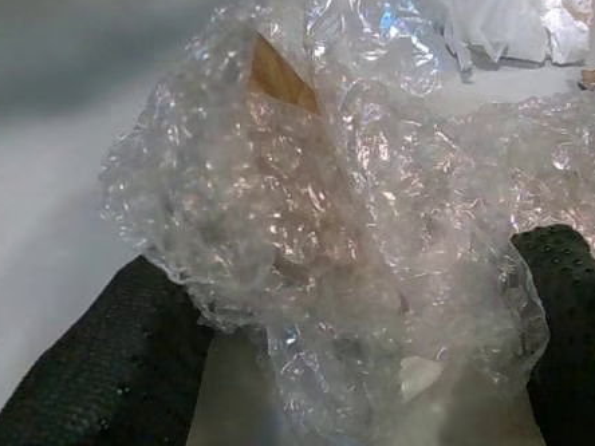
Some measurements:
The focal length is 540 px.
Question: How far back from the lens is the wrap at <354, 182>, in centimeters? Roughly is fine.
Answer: 9 centimeters

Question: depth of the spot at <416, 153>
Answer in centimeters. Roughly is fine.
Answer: 10 centimeters

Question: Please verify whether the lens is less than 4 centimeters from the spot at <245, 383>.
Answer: no

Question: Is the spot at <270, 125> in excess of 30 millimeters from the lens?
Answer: yes

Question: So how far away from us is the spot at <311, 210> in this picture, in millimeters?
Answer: 80 millimeters

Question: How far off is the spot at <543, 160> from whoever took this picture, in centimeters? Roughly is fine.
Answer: 11 centimeters

